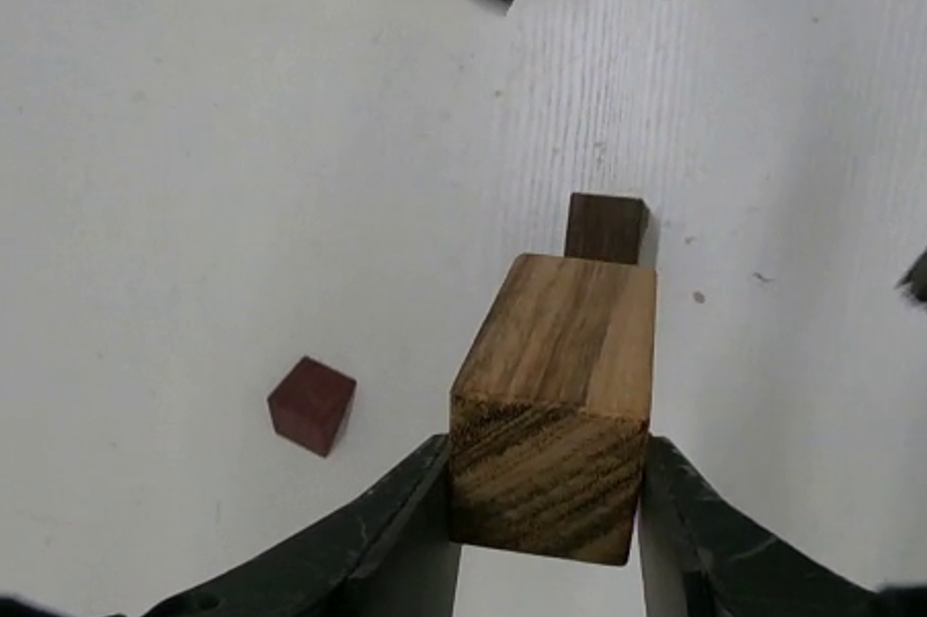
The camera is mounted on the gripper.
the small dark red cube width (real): 1.3 inches
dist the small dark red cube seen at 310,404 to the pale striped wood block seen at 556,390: 10.5 inches
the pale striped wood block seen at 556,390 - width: 1.2 inches
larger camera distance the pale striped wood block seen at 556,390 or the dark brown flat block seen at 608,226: the dark brown flat block
